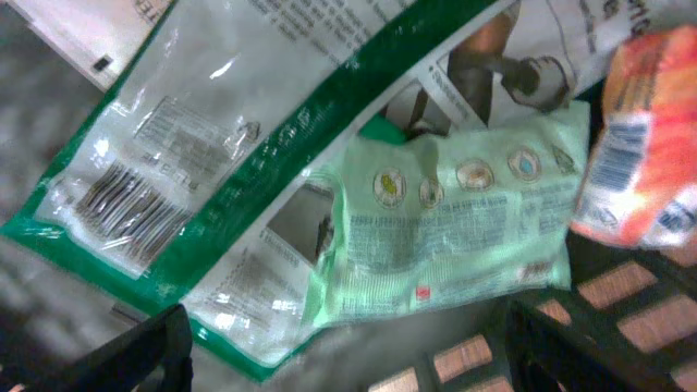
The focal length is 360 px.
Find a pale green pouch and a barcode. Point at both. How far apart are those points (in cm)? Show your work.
Pale green pouch: at (453, 205), depth ≈ 12.0 cm
Barcode: at (126, 213), depth ≈ 14.1 cm
Offset across the image ≈ 12.5 cm
Depth offset = 14.1 - 12.0 = 2.1 cm
Straight-line distance = √(offset across the image² + depth offset²) = √(12.5² + 2.1²) = 12.7 cm
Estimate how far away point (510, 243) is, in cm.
12.8
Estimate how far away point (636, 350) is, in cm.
12.6
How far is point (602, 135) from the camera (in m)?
0.129
